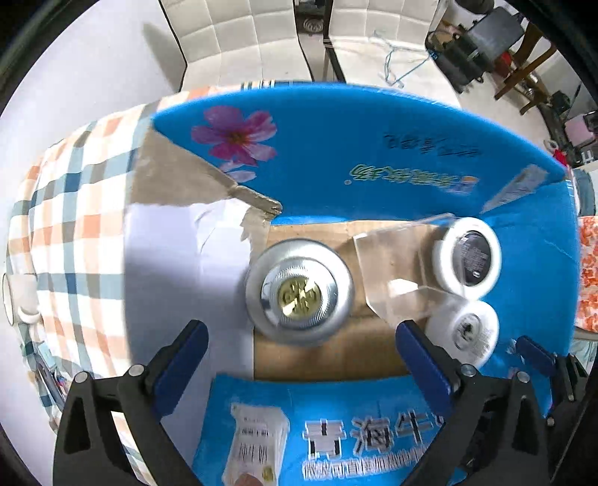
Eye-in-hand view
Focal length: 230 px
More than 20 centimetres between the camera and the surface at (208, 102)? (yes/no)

no

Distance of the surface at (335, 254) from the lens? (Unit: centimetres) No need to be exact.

The camera is 14 centimetres from the surface at (335, 254).

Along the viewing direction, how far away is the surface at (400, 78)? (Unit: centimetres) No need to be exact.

It's 49 centimetres away.

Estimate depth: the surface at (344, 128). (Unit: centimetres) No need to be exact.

The depth is 10 centimetres.

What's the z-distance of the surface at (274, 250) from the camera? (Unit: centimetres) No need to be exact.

Approximately 14 centimetres.

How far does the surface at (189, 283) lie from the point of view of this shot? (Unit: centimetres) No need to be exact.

Its depth is about 13 centimetres.

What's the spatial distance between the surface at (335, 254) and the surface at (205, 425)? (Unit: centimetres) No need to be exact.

About 17 centimetres, straight-line.

